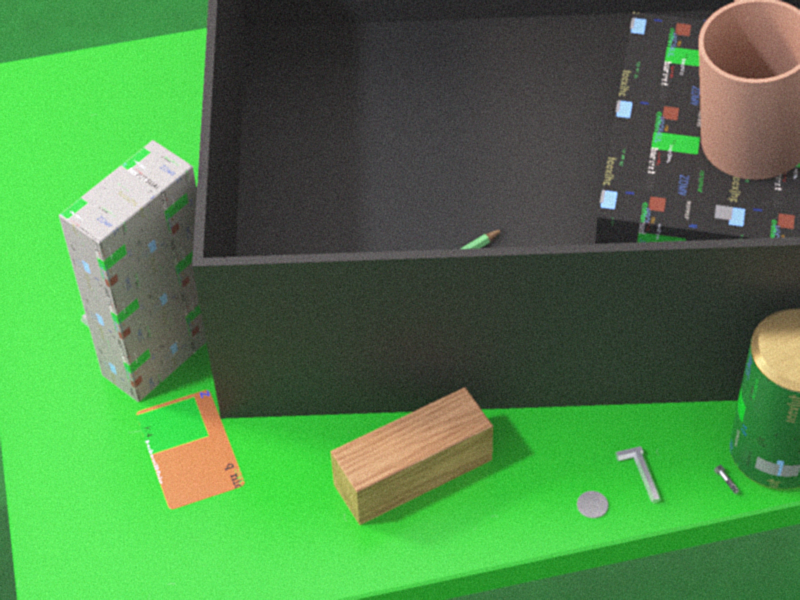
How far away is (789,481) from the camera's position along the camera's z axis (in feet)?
3.88

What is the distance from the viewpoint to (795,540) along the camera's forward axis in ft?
6.24

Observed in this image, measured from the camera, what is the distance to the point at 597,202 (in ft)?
4.44

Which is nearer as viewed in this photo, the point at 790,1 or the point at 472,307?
the point at 472,307

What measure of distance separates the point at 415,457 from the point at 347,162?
30.8cm

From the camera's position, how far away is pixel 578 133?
55.02 inches

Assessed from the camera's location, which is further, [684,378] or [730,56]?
[730,56]

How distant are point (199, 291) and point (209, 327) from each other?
38 mm

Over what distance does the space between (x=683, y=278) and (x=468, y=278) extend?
138 mm

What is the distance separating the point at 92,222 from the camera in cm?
112.3

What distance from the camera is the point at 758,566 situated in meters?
1.89

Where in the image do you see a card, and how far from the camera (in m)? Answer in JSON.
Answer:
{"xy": [190, 449], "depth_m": 1.226}

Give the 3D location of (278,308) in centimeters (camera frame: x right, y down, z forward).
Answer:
(-7.9, 0.5, 114.4)

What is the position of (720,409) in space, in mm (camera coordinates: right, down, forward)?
(224, 77, 1236)

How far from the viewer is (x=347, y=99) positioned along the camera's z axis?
4.681 ft

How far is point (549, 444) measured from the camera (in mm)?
1222

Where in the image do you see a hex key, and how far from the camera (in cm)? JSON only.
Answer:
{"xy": [642, 470], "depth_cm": 120.0}

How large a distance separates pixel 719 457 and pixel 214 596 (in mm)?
355

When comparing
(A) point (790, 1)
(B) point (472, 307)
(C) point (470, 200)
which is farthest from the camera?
(A) point (790, 1)
